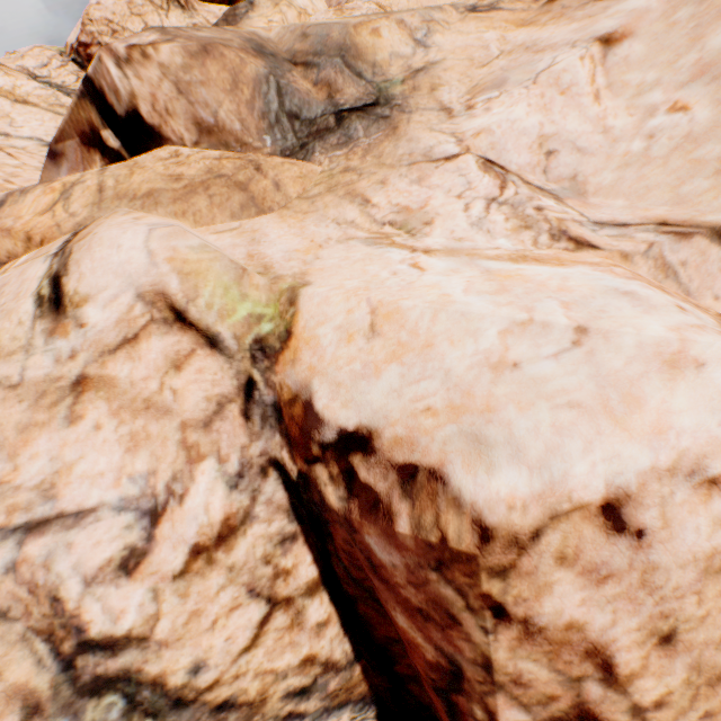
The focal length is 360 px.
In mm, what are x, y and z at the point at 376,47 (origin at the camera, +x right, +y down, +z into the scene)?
(434, -8313, 9586)

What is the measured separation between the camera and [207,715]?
4730 mm

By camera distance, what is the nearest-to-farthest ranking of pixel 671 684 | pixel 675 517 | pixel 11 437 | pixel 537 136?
pixel 675 517, pixel 671 684, pixel 11 437, pixel 537 136

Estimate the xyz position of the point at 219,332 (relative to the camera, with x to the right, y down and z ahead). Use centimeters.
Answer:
(-202, -40, 516)

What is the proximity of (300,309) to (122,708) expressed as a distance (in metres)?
5.47

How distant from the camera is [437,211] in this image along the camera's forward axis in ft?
21.2

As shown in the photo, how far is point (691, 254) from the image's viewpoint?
189 inches

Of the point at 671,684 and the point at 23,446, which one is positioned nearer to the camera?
the point at 671,684

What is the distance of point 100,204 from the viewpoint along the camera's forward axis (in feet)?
25.4

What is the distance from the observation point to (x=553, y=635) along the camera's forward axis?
312 centimetres

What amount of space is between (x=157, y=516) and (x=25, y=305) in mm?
3446

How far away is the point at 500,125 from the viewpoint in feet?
23.5

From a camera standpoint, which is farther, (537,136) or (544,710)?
(537,136)

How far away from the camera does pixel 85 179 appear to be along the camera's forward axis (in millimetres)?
8094

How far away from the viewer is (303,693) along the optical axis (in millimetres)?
5277

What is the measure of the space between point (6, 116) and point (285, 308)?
18384mm

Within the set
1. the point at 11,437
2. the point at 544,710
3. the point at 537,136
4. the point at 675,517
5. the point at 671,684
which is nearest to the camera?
the point at 675,517

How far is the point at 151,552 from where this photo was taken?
4539 mm

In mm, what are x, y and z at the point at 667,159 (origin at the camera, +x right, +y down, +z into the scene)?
(4953, -3244, 5816)

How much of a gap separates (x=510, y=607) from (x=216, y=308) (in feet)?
16.1

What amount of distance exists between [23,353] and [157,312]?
175 cm

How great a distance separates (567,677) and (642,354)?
117 inches

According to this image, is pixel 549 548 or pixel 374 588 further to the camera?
pixel 374 588
